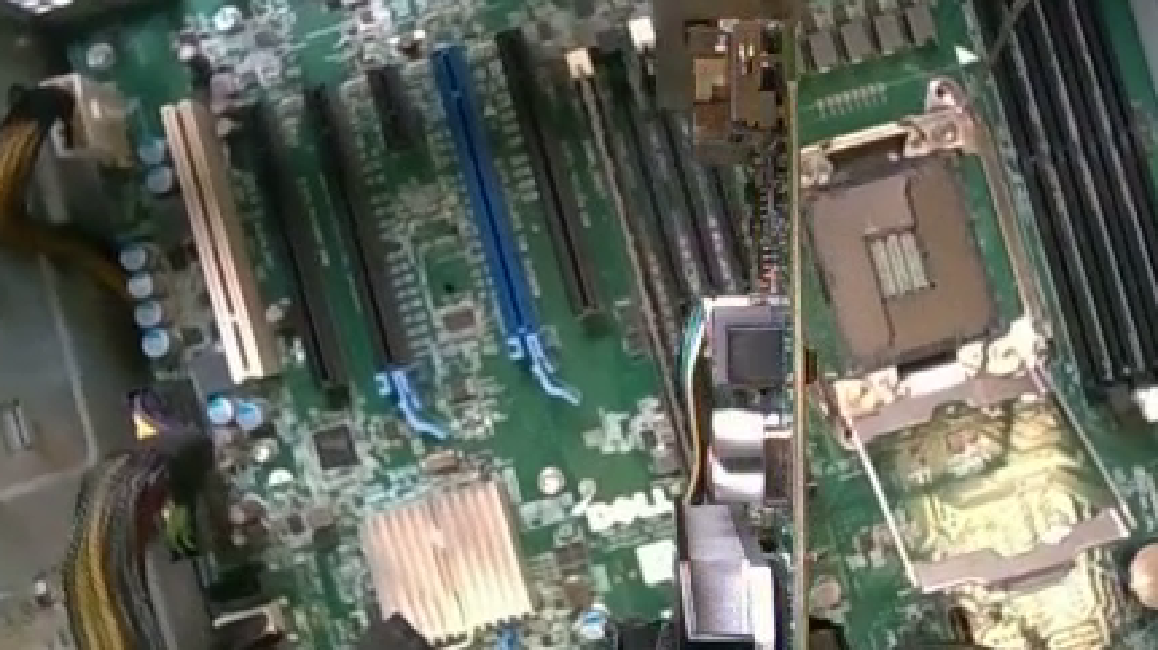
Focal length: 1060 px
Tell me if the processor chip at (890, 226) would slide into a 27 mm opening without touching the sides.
no
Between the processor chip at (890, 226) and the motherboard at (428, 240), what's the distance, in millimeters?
142 mm
